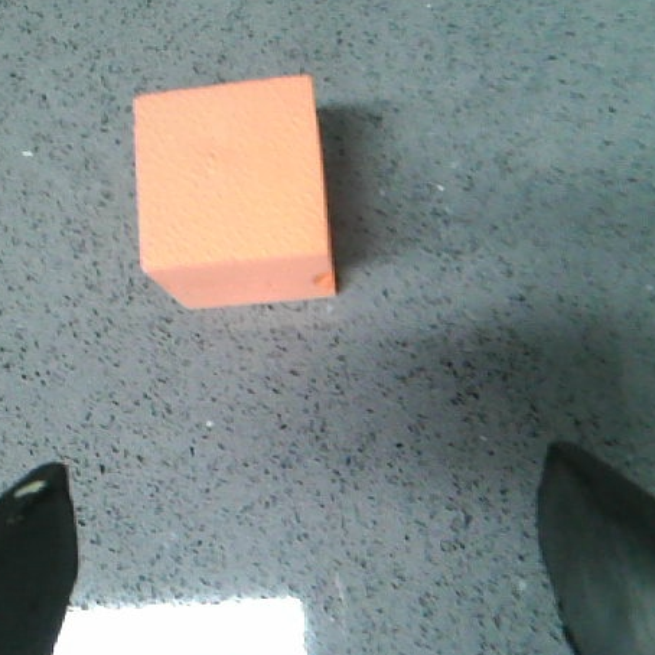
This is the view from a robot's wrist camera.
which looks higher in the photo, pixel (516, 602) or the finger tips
The finger tips.

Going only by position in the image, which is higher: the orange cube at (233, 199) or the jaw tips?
The orange cube at (233, 199).

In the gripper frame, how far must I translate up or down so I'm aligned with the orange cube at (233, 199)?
Up: 2.6 cm.

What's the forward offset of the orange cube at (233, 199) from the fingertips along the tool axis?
About 12.6 cm.

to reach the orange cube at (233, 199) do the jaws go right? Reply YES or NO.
NO

